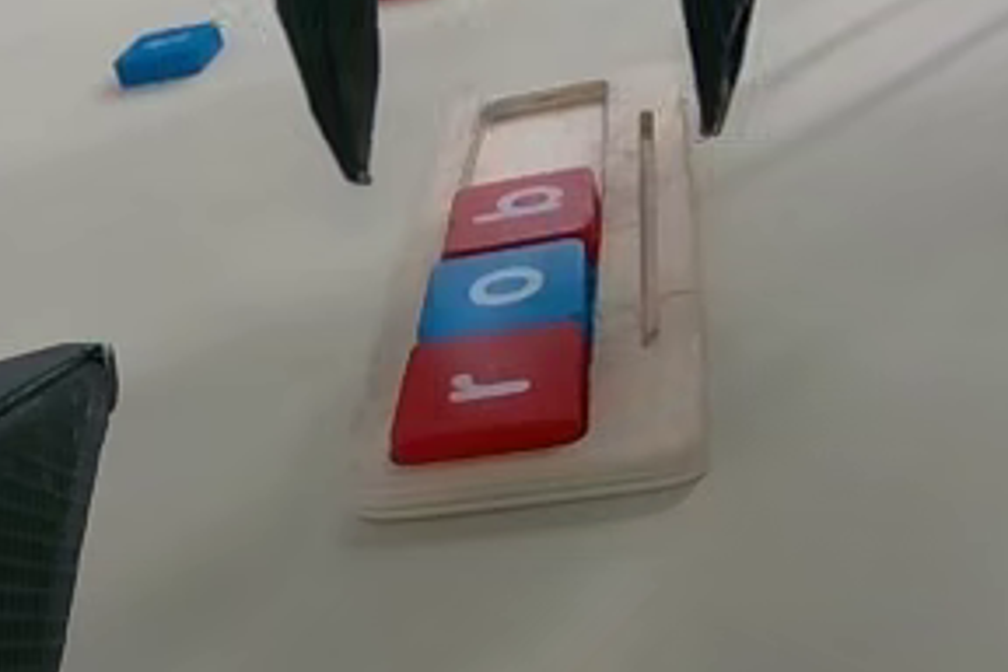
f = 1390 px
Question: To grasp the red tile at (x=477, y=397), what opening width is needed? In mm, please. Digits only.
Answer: 31

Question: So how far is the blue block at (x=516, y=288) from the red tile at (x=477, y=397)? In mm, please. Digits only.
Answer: 31

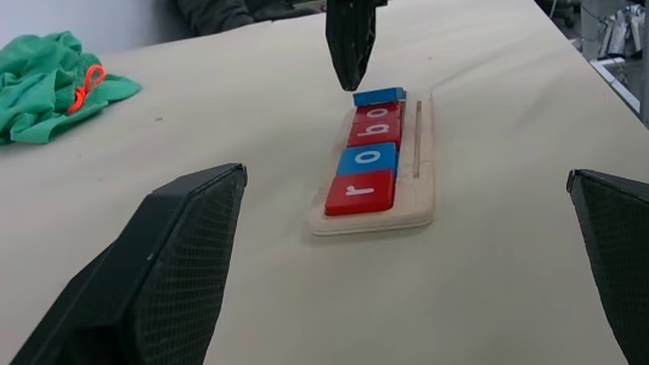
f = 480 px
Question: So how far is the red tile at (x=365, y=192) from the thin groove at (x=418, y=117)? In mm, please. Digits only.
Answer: 87

